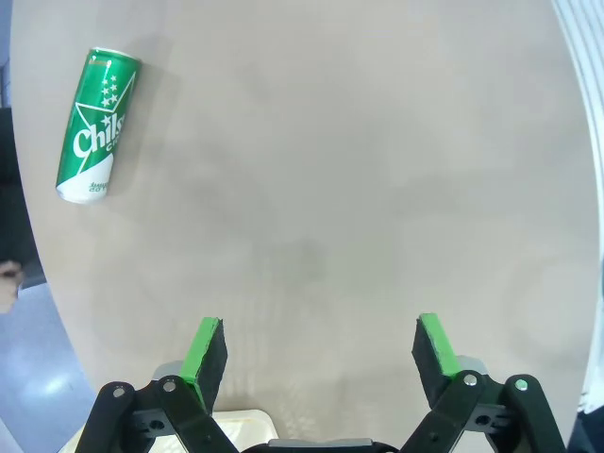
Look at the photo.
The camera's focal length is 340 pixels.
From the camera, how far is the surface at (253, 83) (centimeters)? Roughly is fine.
I'd say 26 centimeters.
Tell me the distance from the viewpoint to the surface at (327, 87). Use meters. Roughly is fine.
Looks like 0.25 meters.
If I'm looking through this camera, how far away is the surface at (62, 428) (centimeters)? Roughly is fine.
It's roughly 150 centimeters from the lens.
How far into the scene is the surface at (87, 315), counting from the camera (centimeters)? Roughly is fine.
Around 32 centimeters.
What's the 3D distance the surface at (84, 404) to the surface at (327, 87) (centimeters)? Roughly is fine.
201 centimeters or so.
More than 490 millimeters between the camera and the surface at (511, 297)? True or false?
false
